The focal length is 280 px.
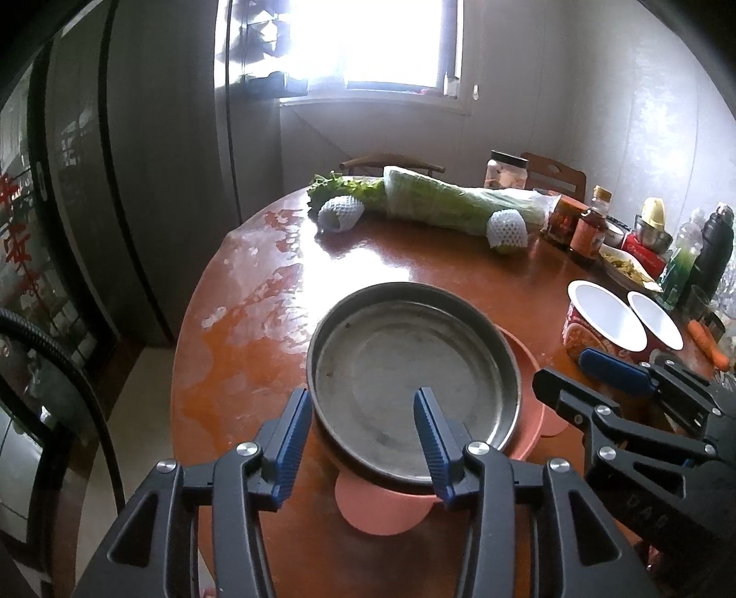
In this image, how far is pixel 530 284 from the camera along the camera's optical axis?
0.33m

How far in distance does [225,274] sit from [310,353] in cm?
21.9

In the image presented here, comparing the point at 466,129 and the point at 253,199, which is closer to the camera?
the point at 253,199

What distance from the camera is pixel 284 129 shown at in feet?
3.56

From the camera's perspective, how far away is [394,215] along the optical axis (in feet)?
1.40

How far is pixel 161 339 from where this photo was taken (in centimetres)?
111.2

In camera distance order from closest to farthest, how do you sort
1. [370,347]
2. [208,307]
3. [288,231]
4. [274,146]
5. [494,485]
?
[494,485], [370,347], [208,307], [288,231], [274,146]

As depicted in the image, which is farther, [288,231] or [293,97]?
[293,97]

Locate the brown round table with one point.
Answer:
[257, 349]

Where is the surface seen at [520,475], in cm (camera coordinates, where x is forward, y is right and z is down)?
(6.8, 4.8, 4.7)

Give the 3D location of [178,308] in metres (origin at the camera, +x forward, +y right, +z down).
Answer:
(0.985, -0.771, -0.055)

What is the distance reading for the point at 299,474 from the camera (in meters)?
0.15

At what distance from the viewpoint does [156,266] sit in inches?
33.40

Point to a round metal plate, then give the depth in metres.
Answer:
[405, 367], 0.185 metres

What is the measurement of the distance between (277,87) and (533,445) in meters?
1.04

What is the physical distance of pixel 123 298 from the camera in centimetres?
94.9

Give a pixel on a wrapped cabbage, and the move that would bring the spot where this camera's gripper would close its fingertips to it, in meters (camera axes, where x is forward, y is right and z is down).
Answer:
(450, 202), offset (0.257, 0.129, -0.216)

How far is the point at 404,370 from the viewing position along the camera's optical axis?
184mm

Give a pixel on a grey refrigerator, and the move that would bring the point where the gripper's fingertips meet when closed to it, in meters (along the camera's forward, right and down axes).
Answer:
[152,184], offset (0.505, -0.684, -0.478)

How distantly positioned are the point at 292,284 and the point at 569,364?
12.00 inches
